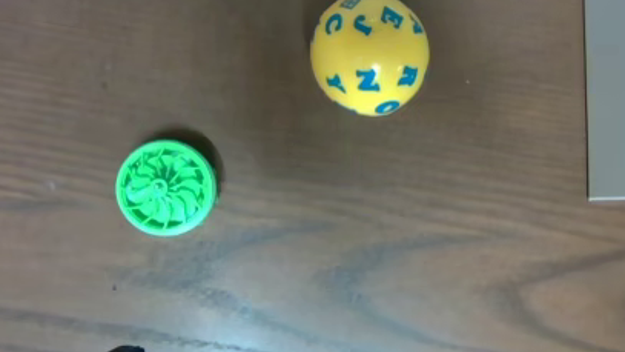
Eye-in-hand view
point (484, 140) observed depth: 31.4 cm.
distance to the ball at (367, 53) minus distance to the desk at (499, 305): -5.9 cm.
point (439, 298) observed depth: 30.7 cm.
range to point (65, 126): 30.5 cm.
